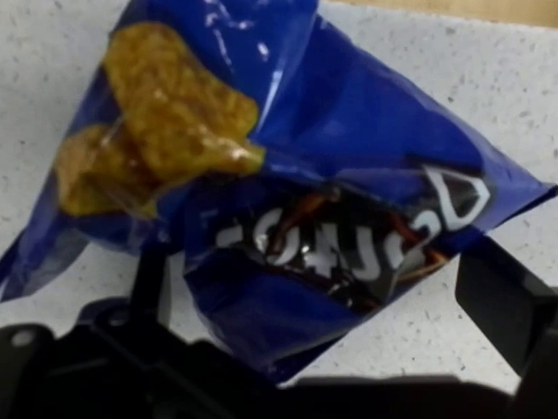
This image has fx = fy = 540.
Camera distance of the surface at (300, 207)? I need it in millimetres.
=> 123
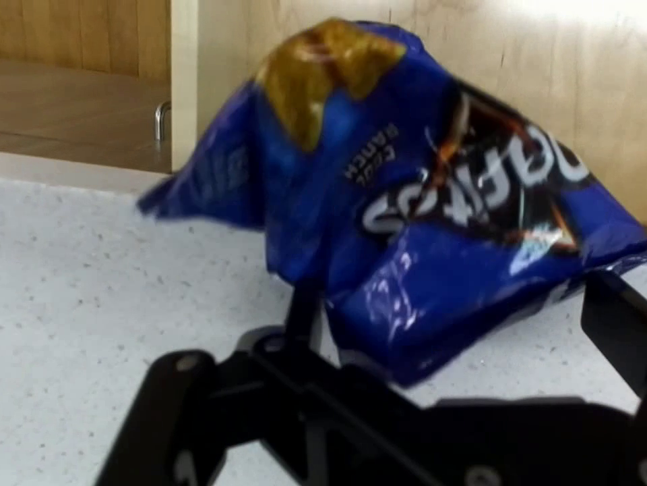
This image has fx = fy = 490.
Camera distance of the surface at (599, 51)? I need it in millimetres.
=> 291
